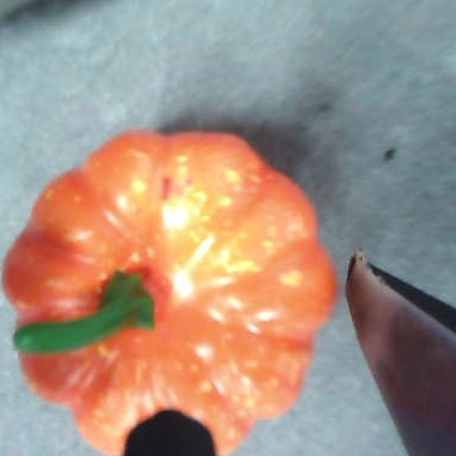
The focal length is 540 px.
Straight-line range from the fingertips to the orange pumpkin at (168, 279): 1 cm.
